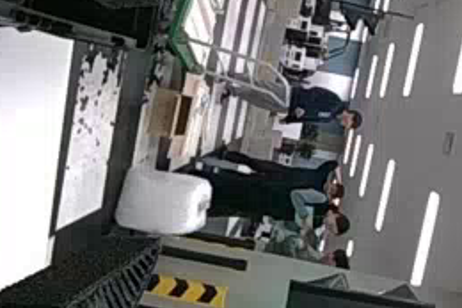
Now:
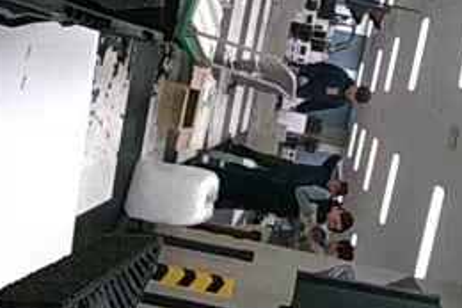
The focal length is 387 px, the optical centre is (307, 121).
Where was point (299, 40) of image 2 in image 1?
[294, 46]
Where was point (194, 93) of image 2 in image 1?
[186, 100]
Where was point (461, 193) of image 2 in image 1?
[456, 197]
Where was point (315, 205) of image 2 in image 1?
[311, 208]
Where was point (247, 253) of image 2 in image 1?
[240, 262]
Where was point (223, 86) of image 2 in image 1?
[216, 93]
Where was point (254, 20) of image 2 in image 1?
[248, 27]
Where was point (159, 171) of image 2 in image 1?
[151, 179]
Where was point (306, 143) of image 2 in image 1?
[302, 149]
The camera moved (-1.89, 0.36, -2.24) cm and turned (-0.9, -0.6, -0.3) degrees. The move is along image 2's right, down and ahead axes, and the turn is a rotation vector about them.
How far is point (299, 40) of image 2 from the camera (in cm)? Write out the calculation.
In image 1: (294, 46)
Lens distortion: small
Without the rotation = (294, 46) rotated by (0.9, 0.6, 0.3) degrees = (298, 40)
Shift in x = 298 - 299 = -1 px, too small to triangulate
Estimated depth ≈ 939.5 cm
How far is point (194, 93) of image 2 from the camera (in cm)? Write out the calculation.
In image 1: (186, 100)
Lens distortion: small
Without the rotation = (186, 100) rotated by (0.9, 0.6, 0.3) degrees = (190, 93)
Shift in x = 190 - 194 = -4 px, too small to triangulate
Estimated depth ≈ 296.2 cm
